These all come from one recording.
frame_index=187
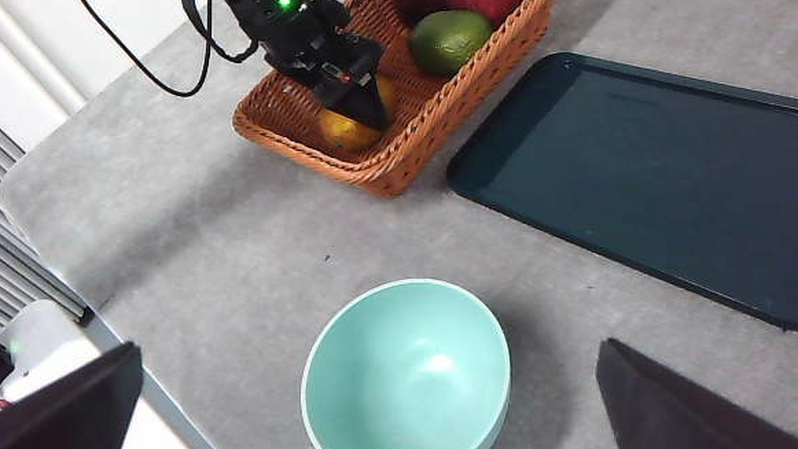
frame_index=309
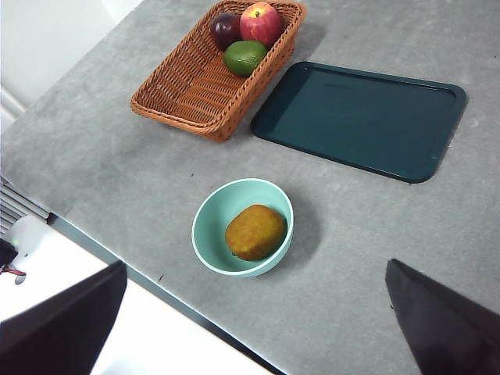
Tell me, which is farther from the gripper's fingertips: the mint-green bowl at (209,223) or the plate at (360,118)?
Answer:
the plate
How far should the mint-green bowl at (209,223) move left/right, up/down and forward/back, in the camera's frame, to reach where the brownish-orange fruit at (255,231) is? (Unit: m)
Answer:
right by 0.055 m, down by 0.005 m, back by 0.034 m
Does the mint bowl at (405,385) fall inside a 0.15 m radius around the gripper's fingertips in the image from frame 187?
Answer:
nope
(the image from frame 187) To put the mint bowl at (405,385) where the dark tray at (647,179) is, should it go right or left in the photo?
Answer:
right
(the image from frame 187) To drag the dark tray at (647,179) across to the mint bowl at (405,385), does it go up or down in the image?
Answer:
down
